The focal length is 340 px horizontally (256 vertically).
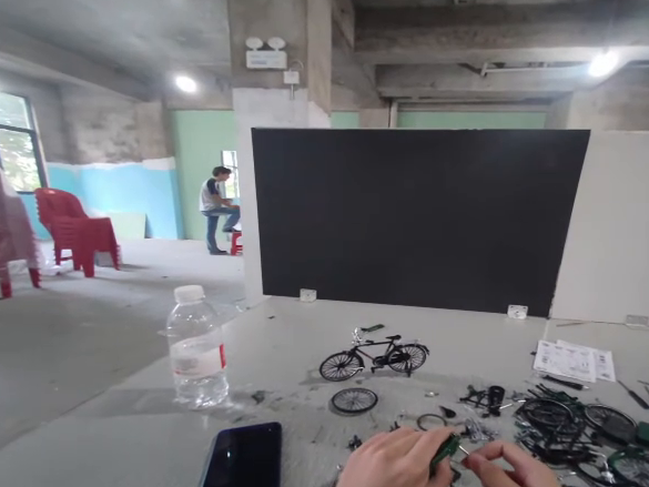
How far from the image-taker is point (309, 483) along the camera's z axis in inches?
13.93

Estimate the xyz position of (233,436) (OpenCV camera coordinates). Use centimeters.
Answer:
(-13.5, 39.7, 54.4)

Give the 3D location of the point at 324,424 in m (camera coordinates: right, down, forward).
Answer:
(0.001, 0.315, 0.441)

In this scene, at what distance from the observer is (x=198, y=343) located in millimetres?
526

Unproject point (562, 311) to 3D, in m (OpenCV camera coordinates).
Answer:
(0.619, 0.235, 0.786)

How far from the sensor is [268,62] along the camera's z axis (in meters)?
2.089

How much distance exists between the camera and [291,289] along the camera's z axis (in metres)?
1.009

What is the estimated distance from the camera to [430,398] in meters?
0.480

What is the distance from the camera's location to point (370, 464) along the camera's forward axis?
0.278 m

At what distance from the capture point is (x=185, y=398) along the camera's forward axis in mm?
523

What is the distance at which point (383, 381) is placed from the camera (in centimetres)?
54.3

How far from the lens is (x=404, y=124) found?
5206 millimetres
